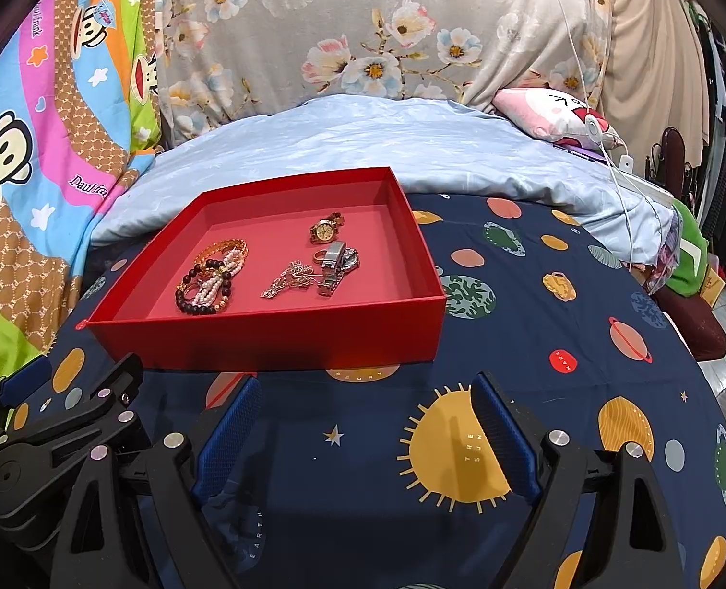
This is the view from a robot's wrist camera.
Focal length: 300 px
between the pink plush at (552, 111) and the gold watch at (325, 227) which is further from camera pink plush
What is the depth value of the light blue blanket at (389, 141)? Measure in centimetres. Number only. 52.4
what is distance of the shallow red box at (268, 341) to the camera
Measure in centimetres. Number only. 15.3
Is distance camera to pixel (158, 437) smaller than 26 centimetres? Yes
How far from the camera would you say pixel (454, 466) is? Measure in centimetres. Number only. 12.2
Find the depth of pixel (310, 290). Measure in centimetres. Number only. 23.2
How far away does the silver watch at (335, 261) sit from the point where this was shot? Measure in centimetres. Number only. 22.4
